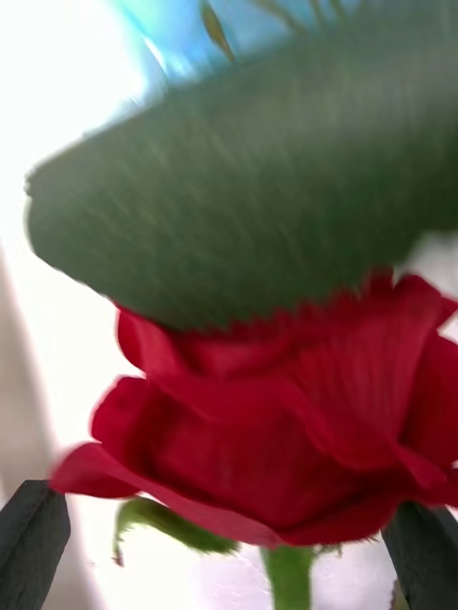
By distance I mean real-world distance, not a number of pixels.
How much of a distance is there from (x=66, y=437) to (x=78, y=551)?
0.143 feet

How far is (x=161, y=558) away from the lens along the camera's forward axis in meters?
0.135

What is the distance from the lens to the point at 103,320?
13.2cm

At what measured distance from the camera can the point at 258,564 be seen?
0.132 m

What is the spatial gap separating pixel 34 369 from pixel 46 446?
0.095 ft

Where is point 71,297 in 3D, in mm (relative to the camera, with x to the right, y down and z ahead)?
(-55, -3, 133)

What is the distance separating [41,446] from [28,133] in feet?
0.371

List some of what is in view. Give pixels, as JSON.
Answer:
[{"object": "dark leaf", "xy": [268, 192]}]

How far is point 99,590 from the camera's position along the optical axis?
0.138 m

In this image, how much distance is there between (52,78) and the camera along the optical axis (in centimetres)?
12.9

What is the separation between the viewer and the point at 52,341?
13.4cm

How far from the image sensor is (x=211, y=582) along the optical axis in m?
0.134

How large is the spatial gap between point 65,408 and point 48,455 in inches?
0.76

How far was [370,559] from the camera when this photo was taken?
0.128m

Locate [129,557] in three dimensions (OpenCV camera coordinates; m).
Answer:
(-0.036, 0.093, 0.136)
